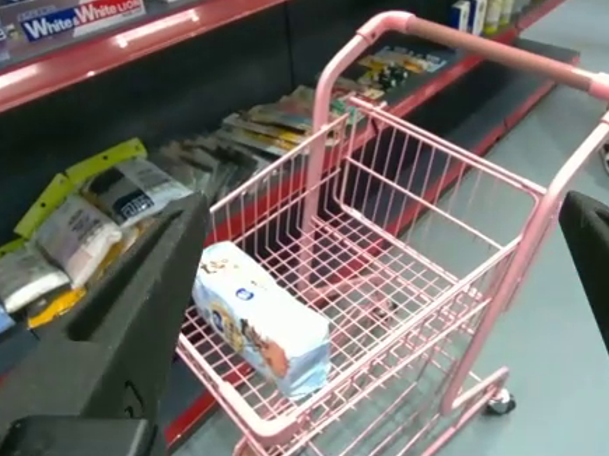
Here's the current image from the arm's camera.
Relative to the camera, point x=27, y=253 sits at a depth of 36.9 inches.
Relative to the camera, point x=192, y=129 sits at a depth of 45.4 inches.
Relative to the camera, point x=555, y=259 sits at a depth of 57.2 inches.
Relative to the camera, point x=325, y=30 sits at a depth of 51.5 inches.
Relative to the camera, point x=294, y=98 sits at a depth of 50.0 inches.
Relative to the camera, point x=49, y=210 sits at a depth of 37.5 inches.
